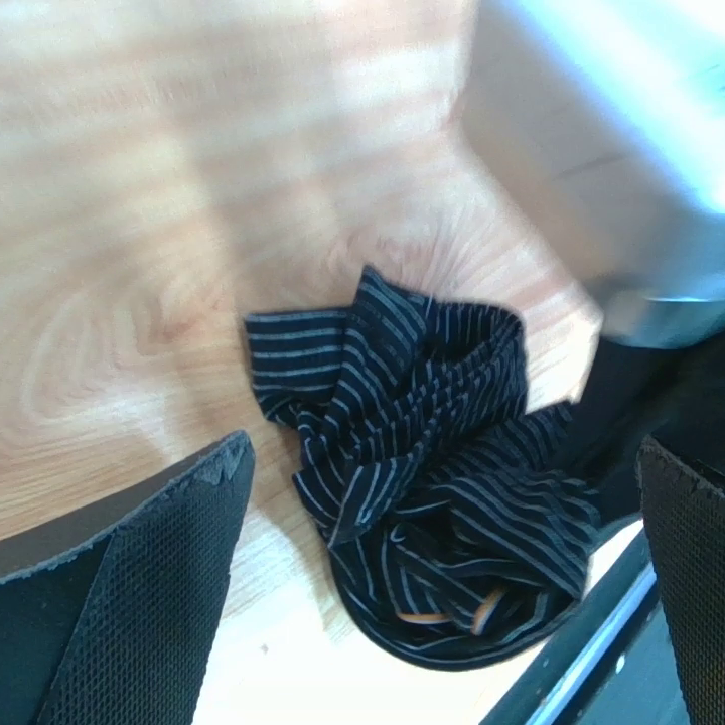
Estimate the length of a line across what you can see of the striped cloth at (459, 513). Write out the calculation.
True span ≈ 11.5 cm
Edges: (360, 281), (518, 651)
Span in the image = √((518 − 360)² + (651 − 281)²) = 402 px
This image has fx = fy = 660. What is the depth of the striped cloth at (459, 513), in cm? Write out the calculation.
Distance = focal length × true span / span in the image = 660 × 11.5 / 402 = 18.9 cm
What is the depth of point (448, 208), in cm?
24.1
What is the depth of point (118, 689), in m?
0.090
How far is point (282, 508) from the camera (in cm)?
19.1
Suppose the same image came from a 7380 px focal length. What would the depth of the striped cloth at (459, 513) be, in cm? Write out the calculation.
Distance = focal length × true span / span in the image = 7380 × 11.5 / 402 = 211.1 cm
